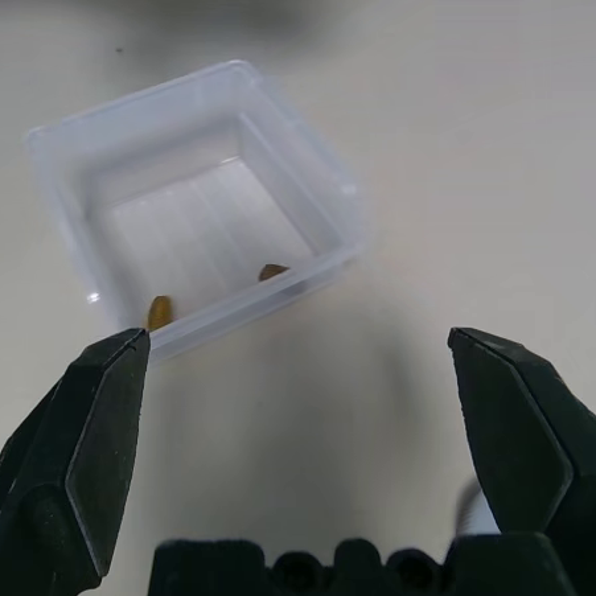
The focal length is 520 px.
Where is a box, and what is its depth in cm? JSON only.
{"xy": [201, 231], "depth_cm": 24.0}
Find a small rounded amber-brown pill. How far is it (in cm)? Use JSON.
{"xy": [161, 313], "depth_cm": 21.1}
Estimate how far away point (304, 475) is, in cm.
17.7
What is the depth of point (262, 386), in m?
0.20
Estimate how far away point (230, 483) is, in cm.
17.7
